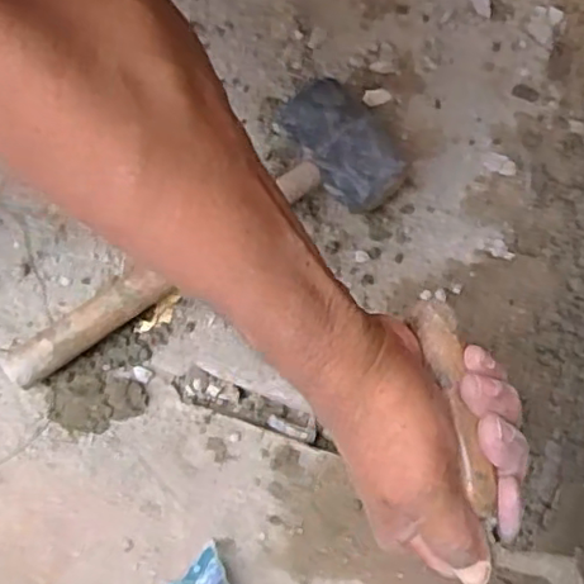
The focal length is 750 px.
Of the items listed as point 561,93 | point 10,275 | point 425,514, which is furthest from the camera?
point 561,93

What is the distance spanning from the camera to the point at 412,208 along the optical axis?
0.558 m

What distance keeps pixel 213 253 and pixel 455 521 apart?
15.6 centimetres

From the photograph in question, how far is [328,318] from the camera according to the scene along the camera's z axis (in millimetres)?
334

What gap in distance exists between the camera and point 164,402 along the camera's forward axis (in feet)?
1.655

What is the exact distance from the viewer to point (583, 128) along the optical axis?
0.578 m

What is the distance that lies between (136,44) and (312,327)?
13.6 cm

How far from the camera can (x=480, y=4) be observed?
61.3cm

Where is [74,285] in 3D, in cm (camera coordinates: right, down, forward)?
(-14.9, -0.4, 52.6)

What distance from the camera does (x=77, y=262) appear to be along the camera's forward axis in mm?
535

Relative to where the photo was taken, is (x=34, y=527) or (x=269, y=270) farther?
(x=34, y=527)

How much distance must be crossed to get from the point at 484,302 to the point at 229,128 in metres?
0.272

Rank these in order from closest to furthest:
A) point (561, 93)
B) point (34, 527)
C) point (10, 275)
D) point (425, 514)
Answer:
point (425, 514), point (34, 527), point (10, 275), point (561, 93)

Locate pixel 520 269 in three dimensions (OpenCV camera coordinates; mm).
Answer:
(169, -17, 544)

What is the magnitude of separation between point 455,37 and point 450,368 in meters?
0.349

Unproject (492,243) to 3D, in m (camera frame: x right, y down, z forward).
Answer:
(0.149, -0.036, 0.547)

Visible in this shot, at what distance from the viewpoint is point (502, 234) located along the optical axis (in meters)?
0.552

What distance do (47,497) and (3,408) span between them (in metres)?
0.066

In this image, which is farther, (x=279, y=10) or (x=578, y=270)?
(x=279, y=10)

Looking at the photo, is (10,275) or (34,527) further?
(10,275)

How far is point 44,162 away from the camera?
0.995ft

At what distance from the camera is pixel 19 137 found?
11.70 inches

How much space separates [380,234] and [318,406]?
0.235 m
